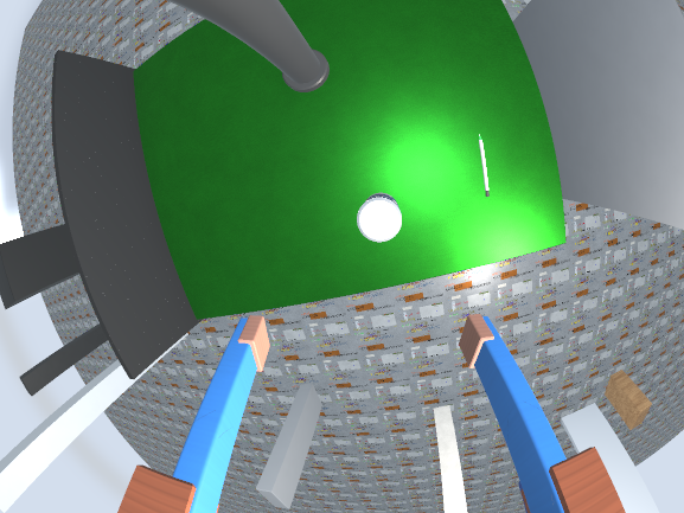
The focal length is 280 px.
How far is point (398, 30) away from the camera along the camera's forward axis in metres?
0.396

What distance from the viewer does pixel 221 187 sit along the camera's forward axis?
544 mm

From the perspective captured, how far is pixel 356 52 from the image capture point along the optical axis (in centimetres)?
42.4

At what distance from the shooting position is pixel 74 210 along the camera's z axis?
351mm

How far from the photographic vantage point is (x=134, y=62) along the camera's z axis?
1.074 m

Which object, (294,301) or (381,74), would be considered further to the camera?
(294,301)

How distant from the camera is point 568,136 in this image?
675 millimetres

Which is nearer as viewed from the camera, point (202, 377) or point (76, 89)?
point (76, 89)

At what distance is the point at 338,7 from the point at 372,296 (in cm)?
110.8

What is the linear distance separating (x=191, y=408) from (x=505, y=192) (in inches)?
97.46

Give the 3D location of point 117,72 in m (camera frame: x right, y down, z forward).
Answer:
(-0.590, -0.475, 0.435)

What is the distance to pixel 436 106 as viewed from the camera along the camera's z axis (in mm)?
433

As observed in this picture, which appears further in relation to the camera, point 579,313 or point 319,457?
point 319,457

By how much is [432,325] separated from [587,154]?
99.4 cm

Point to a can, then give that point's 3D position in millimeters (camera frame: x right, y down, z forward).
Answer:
[379, 218], at (54, -54, 390)

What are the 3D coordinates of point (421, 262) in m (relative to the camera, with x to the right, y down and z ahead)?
(0.155, 0.012, 0.523)

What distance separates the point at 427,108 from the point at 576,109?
2.137 feet

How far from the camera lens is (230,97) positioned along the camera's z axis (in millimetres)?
483

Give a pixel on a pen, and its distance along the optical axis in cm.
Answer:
(484, 166), 44.4 cm
